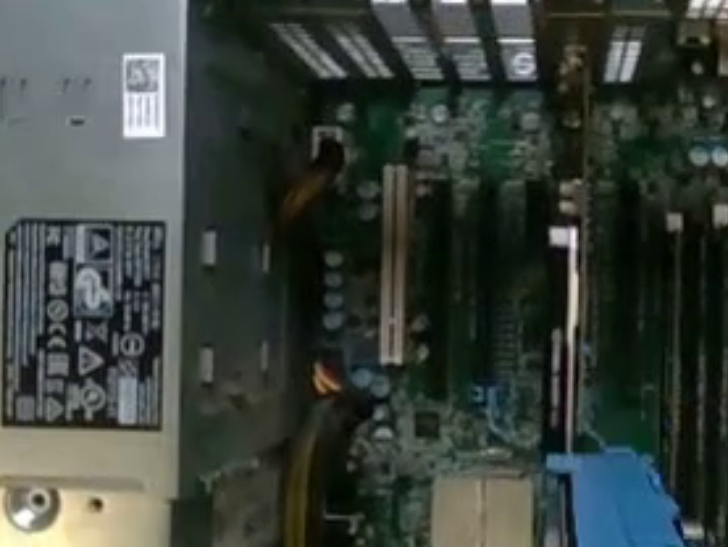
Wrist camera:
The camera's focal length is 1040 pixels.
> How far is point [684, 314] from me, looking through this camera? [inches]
17.2
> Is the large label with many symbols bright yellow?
No, that label is black with pale printing.
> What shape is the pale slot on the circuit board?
It is a long, narrow rectangle.
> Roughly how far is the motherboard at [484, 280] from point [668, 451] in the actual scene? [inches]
4.4
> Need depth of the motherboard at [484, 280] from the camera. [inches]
18.0
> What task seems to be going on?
Working inside an open computer
